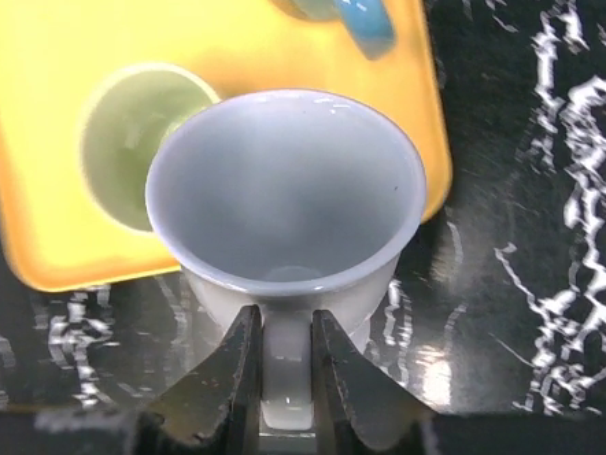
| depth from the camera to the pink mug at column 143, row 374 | Pink mug not found |
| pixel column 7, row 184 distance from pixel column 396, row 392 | 0.377 meters |
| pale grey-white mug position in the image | column 288, row 199 |
